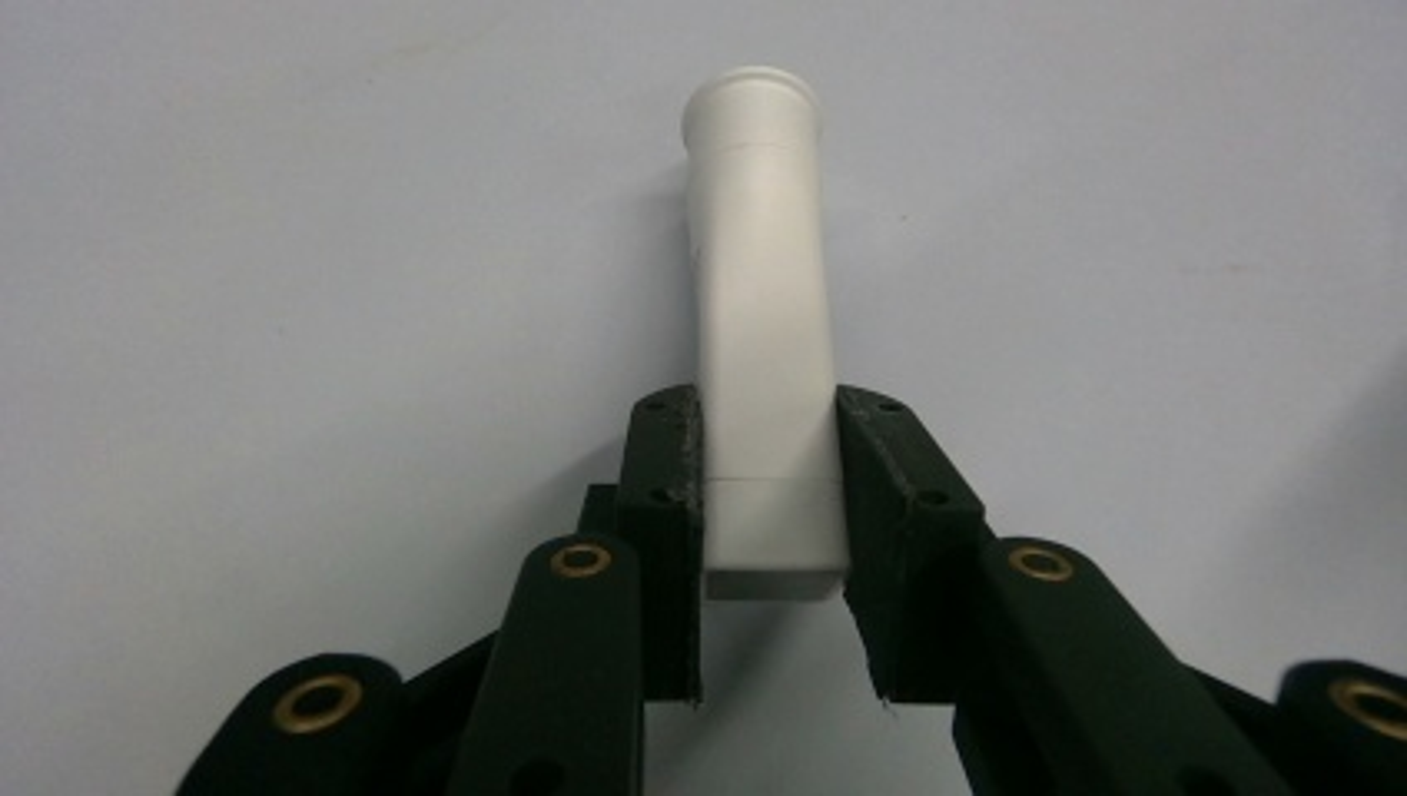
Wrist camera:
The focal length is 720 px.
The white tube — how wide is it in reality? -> About 1.8 cm.
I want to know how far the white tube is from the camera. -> About 9.0 cm.
